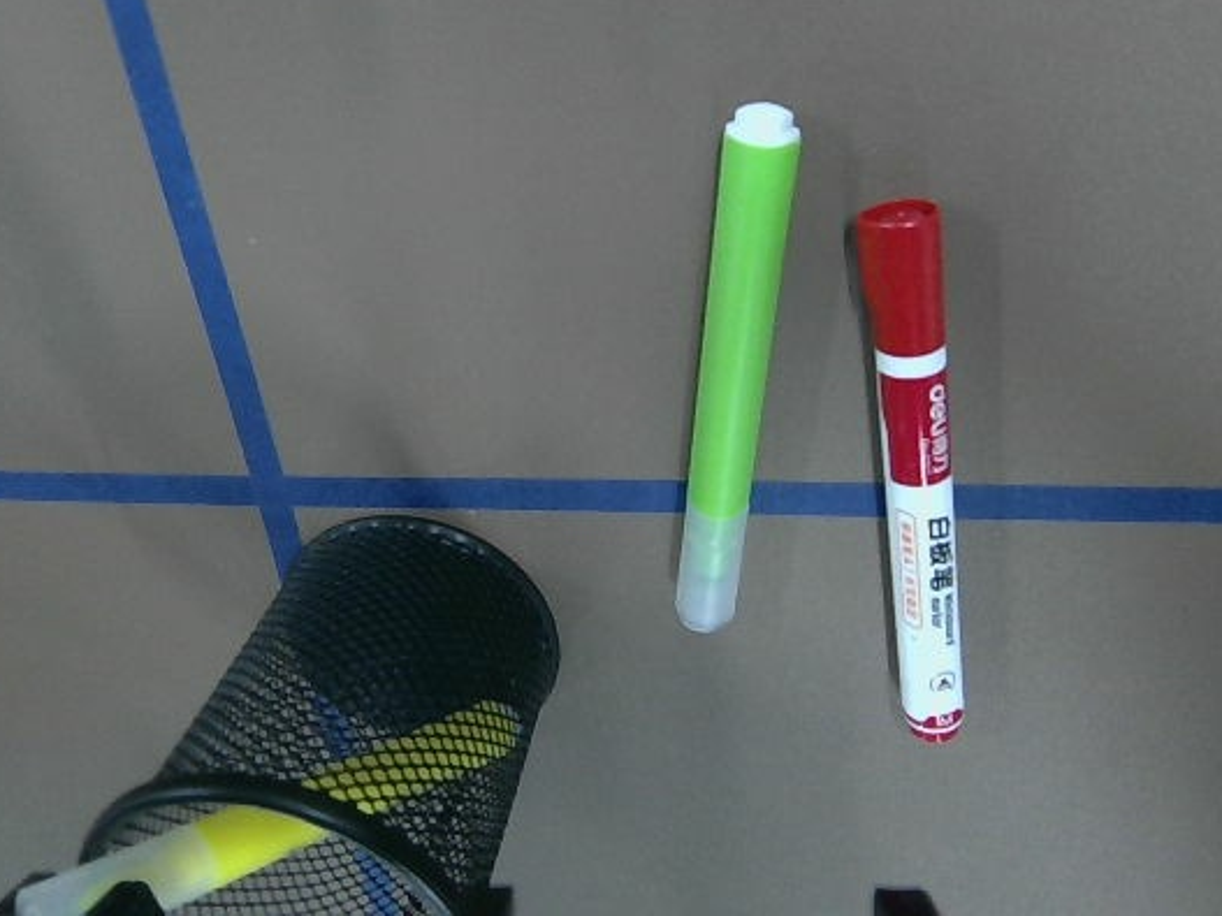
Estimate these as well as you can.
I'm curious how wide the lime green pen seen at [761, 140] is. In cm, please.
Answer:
My estimate is 1.5cm.
